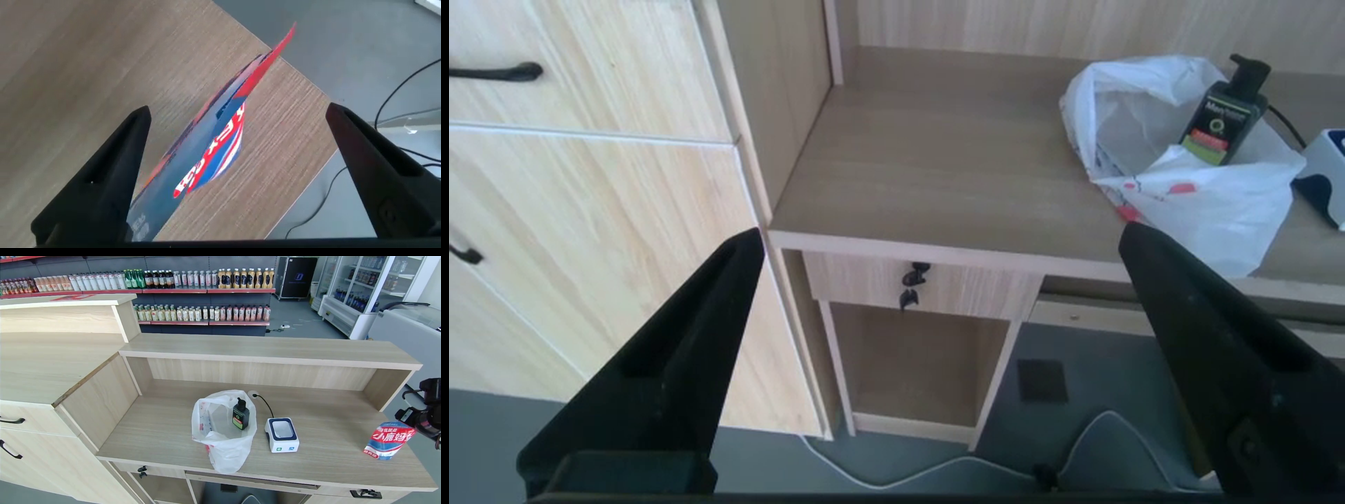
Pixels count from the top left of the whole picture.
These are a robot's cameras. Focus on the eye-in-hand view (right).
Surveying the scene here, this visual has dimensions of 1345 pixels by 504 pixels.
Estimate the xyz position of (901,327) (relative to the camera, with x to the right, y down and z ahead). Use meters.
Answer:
(0.011, 0.153, 1.105)

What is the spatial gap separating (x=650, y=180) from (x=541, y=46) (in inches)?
5.63

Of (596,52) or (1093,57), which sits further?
(1093,57)

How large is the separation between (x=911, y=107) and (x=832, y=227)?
26.8 centimetres

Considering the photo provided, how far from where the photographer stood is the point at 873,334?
1091 millimetres

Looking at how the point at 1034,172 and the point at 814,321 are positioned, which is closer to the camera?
the point at 1034,172

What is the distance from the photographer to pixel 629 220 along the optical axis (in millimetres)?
533

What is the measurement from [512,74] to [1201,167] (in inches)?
25.07

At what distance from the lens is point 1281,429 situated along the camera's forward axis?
0.241 ft

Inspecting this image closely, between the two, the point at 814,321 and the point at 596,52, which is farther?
the point at 814,321

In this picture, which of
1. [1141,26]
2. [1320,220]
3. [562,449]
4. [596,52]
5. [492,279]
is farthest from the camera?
[1141,26]

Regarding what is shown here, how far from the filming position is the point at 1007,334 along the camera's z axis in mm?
677

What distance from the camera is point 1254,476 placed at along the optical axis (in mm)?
79

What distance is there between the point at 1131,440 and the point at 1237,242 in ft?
2.515

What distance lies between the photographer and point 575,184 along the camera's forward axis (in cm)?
49.8

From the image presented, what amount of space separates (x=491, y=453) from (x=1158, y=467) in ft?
4.961

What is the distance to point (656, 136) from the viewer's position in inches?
17.24

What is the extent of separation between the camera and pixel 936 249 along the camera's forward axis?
510mm

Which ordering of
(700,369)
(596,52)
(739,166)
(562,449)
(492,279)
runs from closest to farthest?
1. (562,449)
2. (700,369)
3. (596,52)
4. (739,166)
5. (492,279)

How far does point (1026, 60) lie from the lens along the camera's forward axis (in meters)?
0.781

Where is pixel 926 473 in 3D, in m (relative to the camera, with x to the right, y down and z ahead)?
(0.063, 0.464, 1.021)

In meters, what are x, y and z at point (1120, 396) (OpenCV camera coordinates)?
(0.548, 0.320, 1.127)

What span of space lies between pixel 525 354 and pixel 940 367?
820 mm
